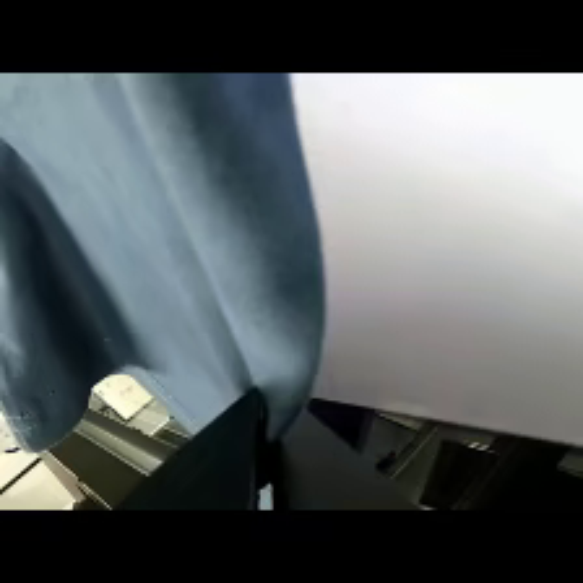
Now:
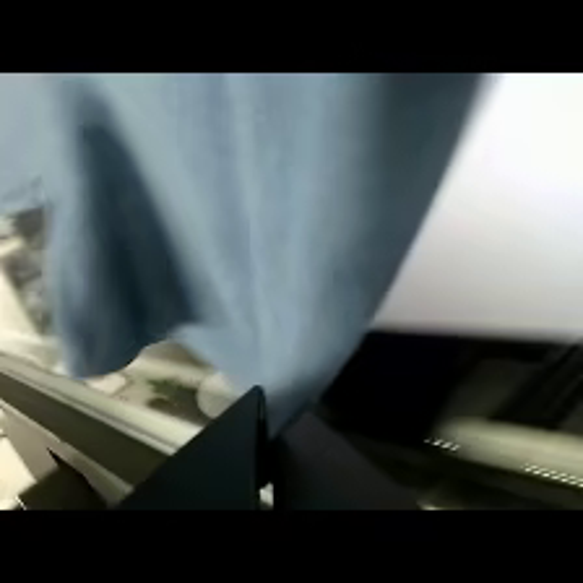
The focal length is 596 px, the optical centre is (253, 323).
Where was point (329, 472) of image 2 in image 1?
on the gripper
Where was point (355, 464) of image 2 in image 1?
on the gripper
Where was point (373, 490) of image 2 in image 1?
on the gripper
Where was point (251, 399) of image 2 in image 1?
on the gripper
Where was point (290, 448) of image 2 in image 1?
on the gripper
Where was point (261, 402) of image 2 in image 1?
on the gripper
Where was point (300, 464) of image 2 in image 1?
on the gripper
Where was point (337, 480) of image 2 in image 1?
on the gripper
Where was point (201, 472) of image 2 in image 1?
on the gripper
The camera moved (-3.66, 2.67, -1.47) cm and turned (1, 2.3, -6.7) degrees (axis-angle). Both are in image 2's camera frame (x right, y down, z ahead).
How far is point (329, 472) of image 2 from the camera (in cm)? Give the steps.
Match in image 1: it moves with the camera, so can't triangulate
Depth ≈ 13.6 cm
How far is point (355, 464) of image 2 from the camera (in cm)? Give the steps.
Match in image 1: it moves with the camera, so can't triangulate
Depth ≈ 14.2 cm
